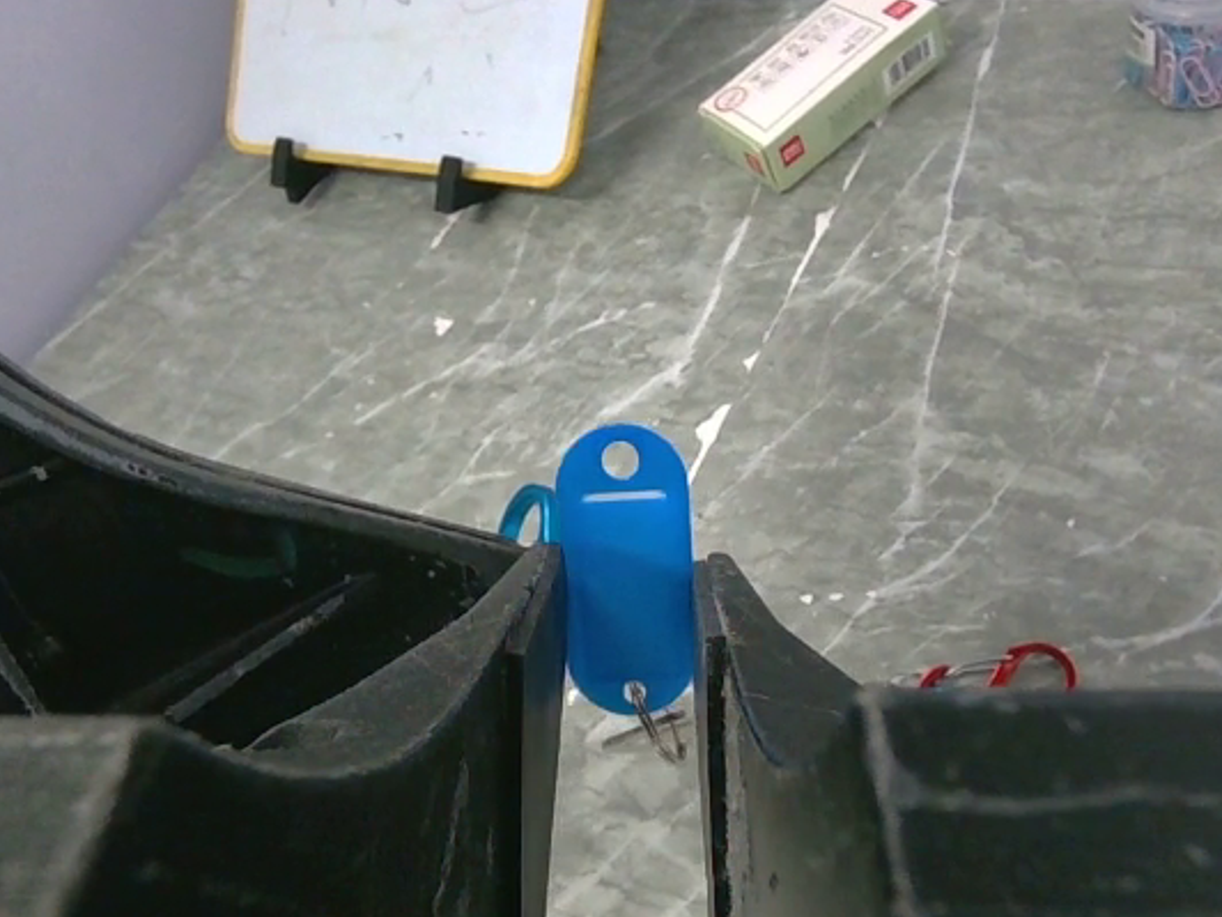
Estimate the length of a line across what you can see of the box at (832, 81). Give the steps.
True size ≈ 6.1 cm
Edges: (790, 30), (866, 123)
Size in pixels = sqrt((866 - 790)^2 + (123 - 30)^2) = 120 px
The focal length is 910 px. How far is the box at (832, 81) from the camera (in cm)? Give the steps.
Depth = focal length * true size / size in pixels = 910 * 6.1 / 120 = 46.3 cm
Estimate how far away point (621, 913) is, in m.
0.304
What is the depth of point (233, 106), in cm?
60.5
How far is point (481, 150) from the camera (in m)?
0.497
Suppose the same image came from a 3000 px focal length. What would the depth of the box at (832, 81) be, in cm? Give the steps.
Depth = focal length * true size / size in pixels = 3000 * 6.1 / 120 = 152.5 cm
